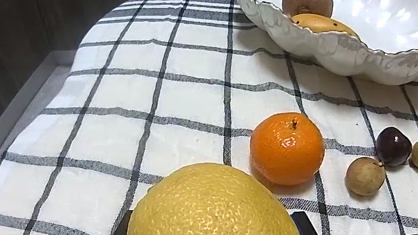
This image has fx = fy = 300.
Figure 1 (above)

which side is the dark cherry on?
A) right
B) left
A
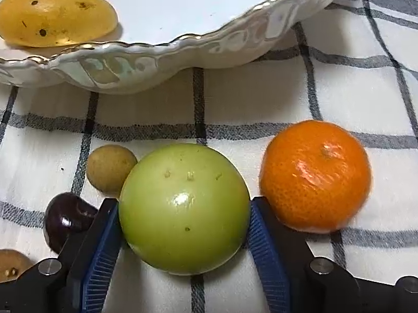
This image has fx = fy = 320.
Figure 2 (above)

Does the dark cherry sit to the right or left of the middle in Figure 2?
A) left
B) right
A
